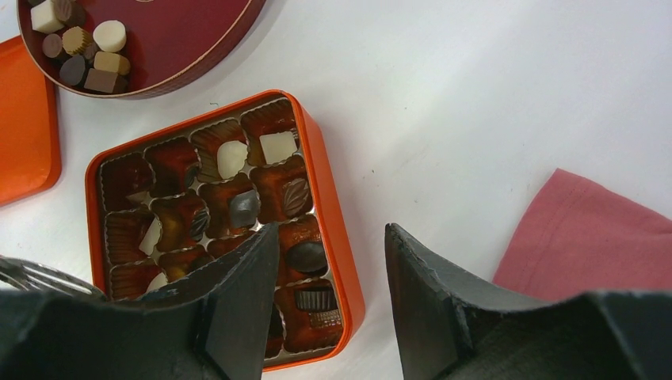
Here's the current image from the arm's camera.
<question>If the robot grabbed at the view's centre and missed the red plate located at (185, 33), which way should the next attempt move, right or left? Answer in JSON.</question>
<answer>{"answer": "left"}</answer>
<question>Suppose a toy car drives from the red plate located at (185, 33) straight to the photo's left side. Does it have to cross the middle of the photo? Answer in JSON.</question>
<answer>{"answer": "no"}</answer>
